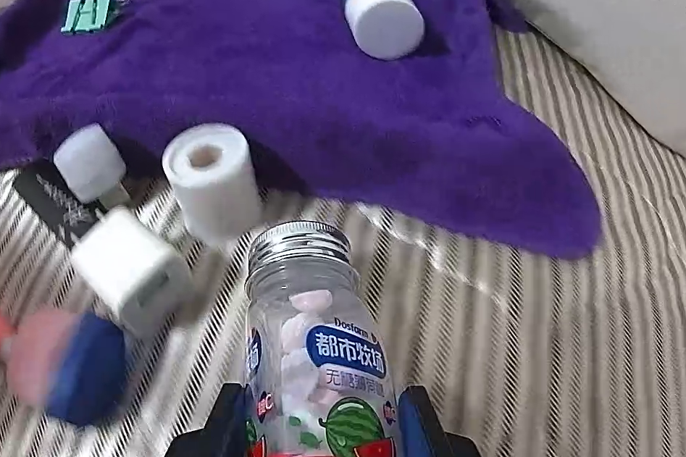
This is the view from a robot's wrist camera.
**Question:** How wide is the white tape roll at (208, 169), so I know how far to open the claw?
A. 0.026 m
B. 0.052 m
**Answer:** A.

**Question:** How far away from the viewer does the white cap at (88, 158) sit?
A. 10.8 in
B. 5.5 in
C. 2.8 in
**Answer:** B.

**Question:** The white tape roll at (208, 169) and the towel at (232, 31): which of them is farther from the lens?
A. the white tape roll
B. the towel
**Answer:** B.

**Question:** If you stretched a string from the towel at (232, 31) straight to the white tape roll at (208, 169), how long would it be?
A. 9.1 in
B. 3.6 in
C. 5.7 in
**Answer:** C.

